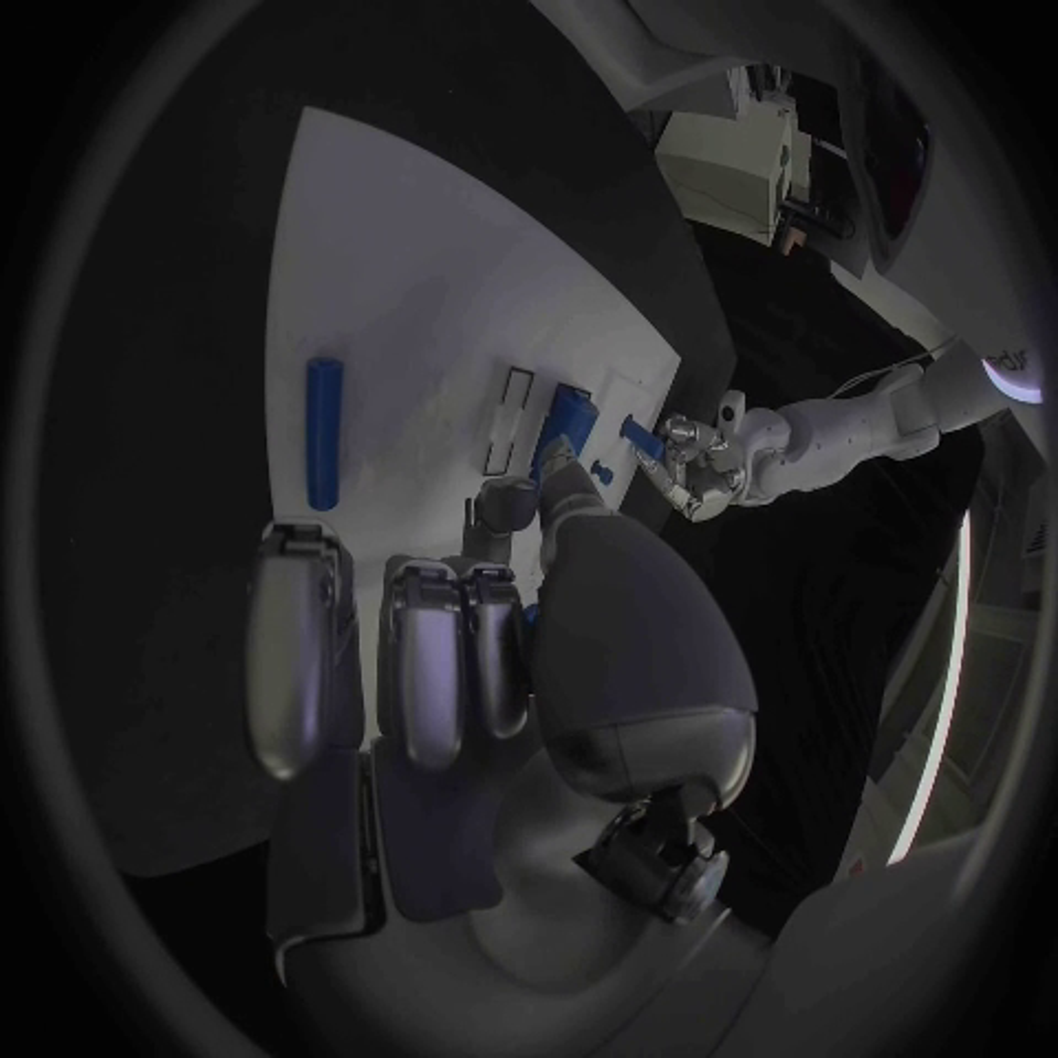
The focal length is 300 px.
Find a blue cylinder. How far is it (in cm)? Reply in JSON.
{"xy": [325, 375], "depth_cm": 8.8}
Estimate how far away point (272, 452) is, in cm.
9.6
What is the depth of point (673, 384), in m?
0.327
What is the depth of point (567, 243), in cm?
14.0
